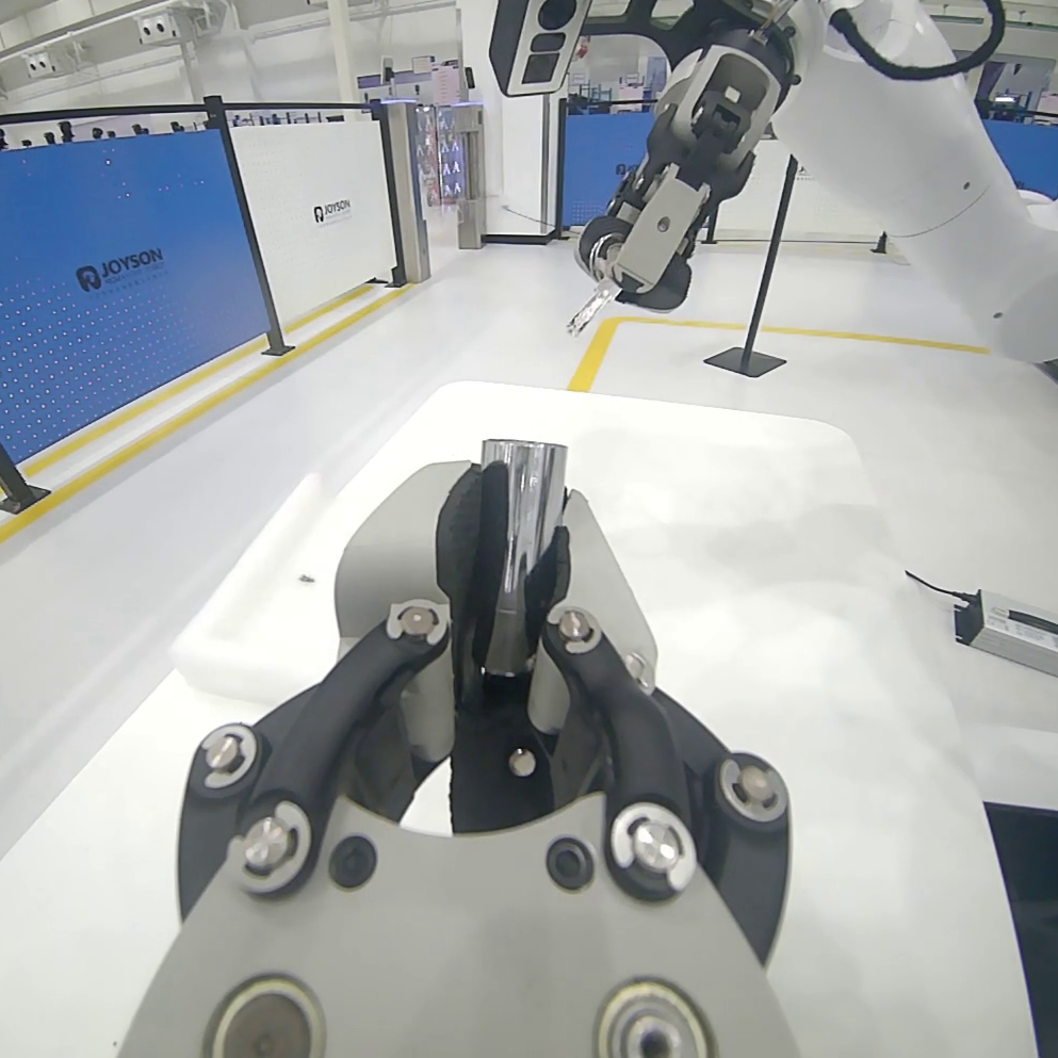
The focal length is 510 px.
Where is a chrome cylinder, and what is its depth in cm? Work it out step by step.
Pixel: (519, 488)
Opposite edges: (524, 440), (524, 670)
Span in pixels = 670 − 440 = 230 px
Real span ≈ 4.9 cm
Distance = focal length × real span ÷ span in pixels = 510 × 4.9 ÷ 230 = 10.9 cm
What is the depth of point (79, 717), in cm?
107.5
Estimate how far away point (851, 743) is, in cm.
34.6
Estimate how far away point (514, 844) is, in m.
0.06
